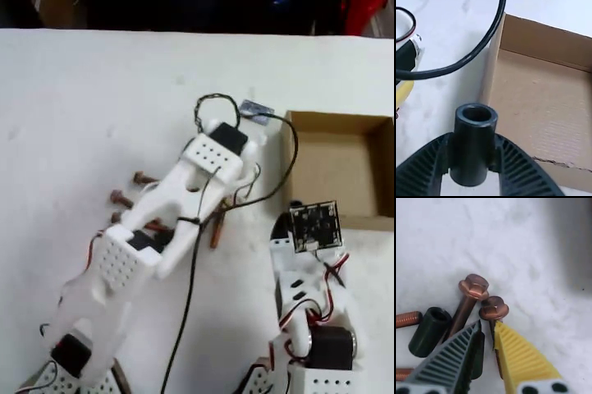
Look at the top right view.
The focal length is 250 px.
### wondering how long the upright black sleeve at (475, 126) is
It comes to about 0.042 metres.

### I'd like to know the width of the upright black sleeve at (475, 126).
roughly 0.022 metres

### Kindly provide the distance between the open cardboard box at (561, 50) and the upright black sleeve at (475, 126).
About 0.203 metres.

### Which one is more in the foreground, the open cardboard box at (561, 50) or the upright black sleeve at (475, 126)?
the upright black sleeve

